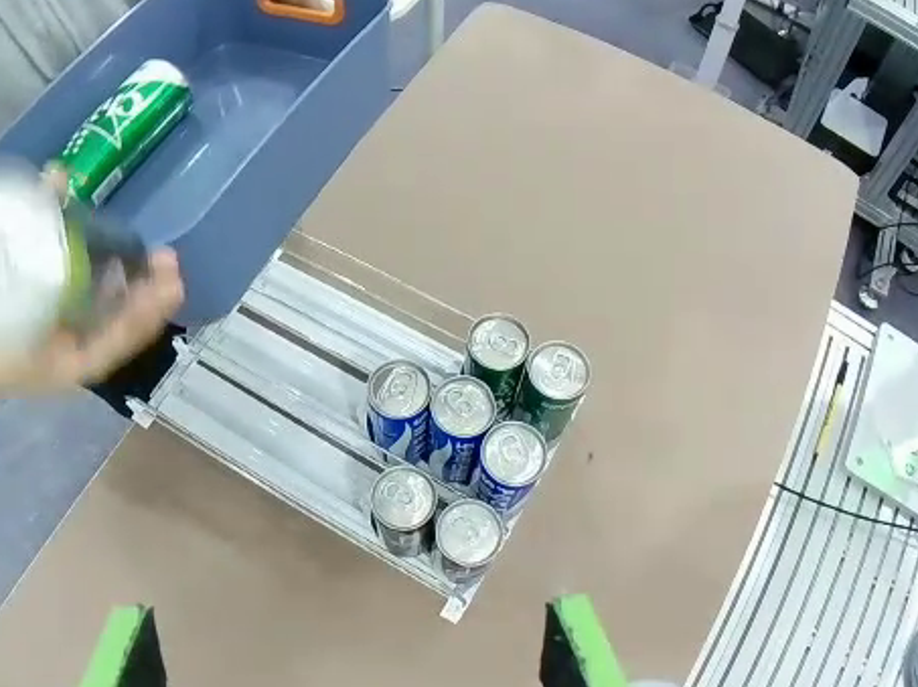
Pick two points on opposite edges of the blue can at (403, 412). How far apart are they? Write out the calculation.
Real size ≈ 4.7 cm
Opposite edges: (367, 412), (428, 412)
Size in the image = 428 − 367 = 61 px
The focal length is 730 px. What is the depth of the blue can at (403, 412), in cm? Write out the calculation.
Distance from the camera = focal length × real size / size in the image = 730 × 4.7 / 61 = 56.2 cm
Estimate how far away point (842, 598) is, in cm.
72.3
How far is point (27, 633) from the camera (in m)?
0.648
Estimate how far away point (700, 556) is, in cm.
63.6
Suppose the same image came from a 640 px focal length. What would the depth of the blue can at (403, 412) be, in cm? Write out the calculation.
Distance from the camera = focal length × real size / size in the image = 640 × 4.7 / 61 = 49.3 cm
